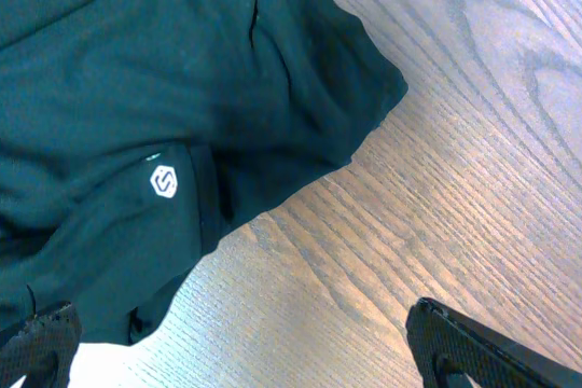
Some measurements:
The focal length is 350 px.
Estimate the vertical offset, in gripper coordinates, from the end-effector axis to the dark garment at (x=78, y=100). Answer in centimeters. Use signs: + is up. 2.6
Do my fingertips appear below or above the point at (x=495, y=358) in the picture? above
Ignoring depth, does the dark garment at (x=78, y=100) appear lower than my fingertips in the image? no
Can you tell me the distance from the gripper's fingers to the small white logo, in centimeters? 13.1
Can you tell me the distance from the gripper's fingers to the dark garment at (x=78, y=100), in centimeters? 20.1
